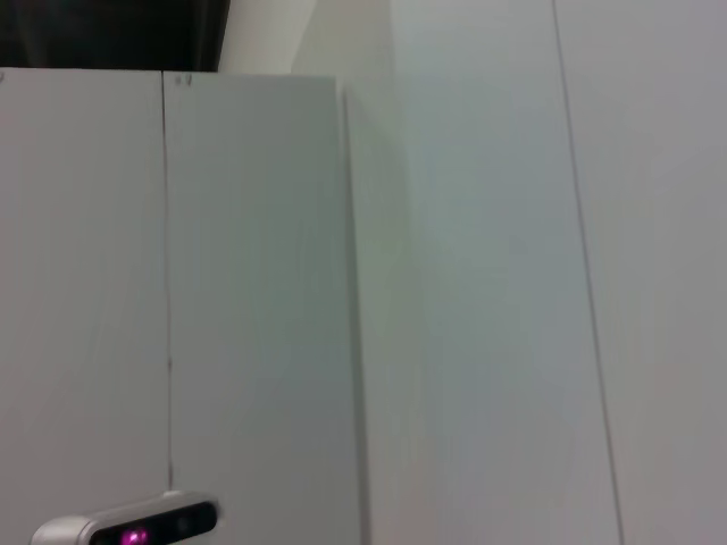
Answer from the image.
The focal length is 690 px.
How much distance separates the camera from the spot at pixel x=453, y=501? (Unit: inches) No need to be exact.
About 35 inches

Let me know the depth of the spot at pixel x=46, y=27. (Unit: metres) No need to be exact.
About 3.32 metres

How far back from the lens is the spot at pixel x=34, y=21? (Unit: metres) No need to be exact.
About 3.29 metres

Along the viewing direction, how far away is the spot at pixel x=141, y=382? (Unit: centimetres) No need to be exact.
About 128 centimetres

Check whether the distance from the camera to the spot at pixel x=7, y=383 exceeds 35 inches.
Yes

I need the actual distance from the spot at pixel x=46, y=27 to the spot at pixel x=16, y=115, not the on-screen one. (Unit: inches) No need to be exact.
About 94 inches

